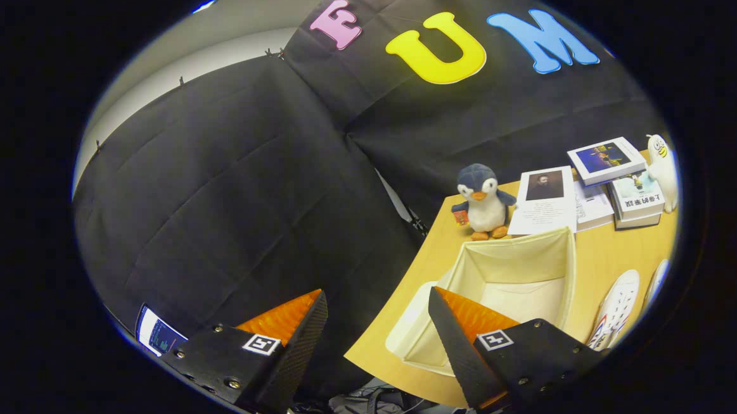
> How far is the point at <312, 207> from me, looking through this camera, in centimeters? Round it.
88 centimetres, roughly.
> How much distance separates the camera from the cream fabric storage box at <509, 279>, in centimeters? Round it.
Looks like 32 centimetres.
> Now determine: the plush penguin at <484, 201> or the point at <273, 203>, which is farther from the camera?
The point at <273, 203> sits farther back.
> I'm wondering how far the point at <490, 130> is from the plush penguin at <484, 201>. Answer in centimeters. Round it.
Somewhere around 40 centimetres.
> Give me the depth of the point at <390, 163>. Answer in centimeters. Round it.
About 104 centimetres from the camera.
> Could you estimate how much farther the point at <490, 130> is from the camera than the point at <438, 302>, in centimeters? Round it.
Just about 51 centimetres.
